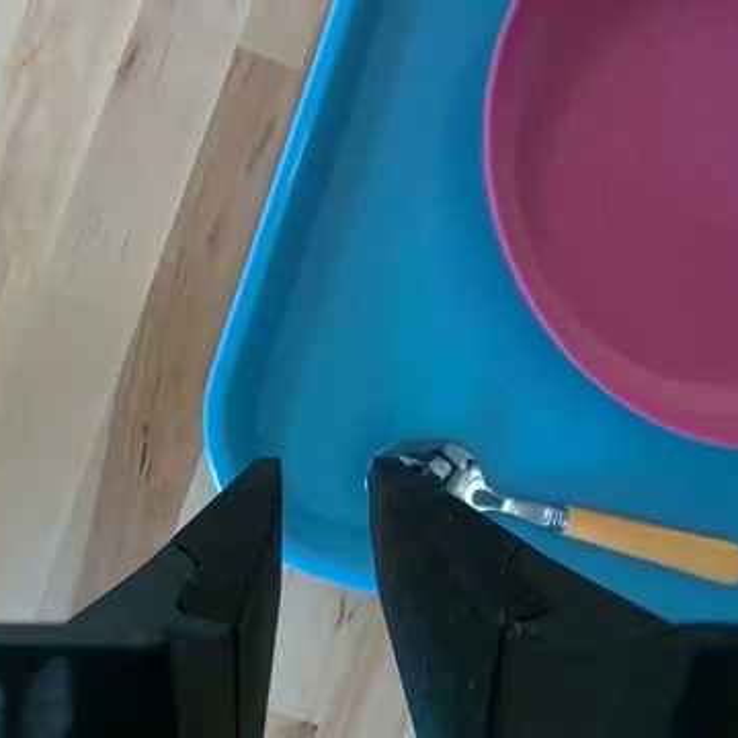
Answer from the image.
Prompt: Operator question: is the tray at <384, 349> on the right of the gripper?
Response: Yes

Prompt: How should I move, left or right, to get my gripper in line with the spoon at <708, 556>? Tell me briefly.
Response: Right, judging by the image.

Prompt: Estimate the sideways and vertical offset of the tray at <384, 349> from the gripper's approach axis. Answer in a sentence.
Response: Move 1.5 in right and 1.4 in down.

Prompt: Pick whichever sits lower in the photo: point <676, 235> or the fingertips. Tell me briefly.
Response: The fingertips are lower in the photo.

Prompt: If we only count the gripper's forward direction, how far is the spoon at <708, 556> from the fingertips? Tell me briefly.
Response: Around 6.4 in to go.

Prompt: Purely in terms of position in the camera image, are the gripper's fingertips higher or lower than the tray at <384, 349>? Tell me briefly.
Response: In the camera image, the gripper's fingertips appear lower than the tray at <384, 349>.

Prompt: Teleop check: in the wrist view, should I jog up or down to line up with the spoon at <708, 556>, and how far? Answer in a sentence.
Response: I'd say 5.1 in down.

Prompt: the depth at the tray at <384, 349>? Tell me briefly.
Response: Around 11.6 in.

